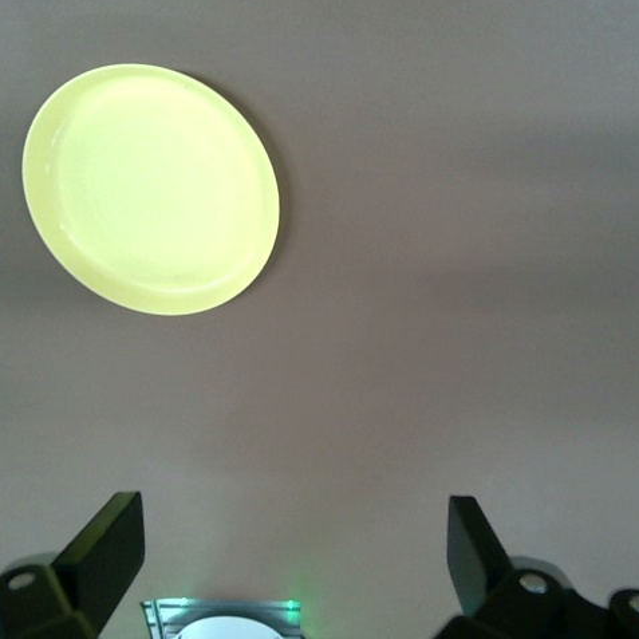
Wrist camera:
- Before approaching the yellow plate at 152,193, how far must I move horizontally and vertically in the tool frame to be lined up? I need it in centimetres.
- left 12.5 cm; up 12.8 cm
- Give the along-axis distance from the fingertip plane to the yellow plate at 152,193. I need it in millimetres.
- 243 mm
